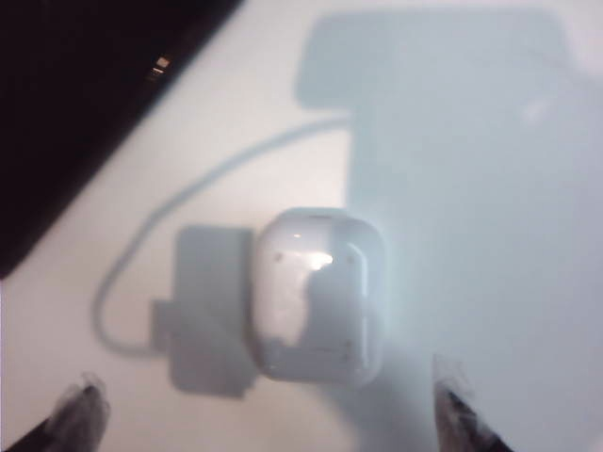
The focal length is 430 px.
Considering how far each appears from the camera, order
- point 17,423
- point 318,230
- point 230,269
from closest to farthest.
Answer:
1. point 318,230
2. point 230,269
3. point 17,423

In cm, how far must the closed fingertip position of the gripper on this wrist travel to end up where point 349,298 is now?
4.6

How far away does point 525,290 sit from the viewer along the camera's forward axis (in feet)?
0.469

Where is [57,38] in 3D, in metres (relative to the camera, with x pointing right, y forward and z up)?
(-0.088, 0.151, 0.066)

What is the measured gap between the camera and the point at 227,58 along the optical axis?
15.2 cm

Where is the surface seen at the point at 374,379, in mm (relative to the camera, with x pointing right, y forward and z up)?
(25, 156, -56)

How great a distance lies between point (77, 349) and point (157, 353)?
0.116 ft

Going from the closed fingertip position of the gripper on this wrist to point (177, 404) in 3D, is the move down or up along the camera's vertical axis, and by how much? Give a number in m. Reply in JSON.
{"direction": "down", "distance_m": 0.034}

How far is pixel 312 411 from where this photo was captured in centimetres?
16.2

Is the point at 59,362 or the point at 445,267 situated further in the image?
the point at 59,362

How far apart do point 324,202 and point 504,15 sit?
8.2 cm

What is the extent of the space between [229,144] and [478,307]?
0.341ft

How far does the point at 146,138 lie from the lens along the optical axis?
16.0 centimetres

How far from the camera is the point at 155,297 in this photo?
0.548 feet

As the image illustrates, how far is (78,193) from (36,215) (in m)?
0.016

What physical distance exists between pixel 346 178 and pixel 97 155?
0.293 feet

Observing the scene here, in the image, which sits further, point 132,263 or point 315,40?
point 132,263

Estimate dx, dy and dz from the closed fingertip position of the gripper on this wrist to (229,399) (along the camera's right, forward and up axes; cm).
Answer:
(-2.1, 7.1, -3.1)

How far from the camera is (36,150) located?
0.515 feet

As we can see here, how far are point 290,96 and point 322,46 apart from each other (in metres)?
0.020

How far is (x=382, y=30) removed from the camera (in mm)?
142

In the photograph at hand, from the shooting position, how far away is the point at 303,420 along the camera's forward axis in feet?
0.533

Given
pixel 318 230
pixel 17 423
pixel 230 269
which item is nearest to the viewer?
pixel 318 230

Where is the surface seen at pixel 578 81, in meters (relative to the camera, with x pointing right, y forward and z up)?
(0.084, 0.133, 0.044)

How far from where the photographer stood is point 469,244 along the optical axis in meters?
0.144

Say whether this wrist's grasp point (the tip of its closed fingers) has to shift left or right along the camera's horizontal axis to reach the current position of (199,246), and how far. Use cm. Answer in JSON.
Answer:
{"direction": "left", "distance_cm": 3.2}
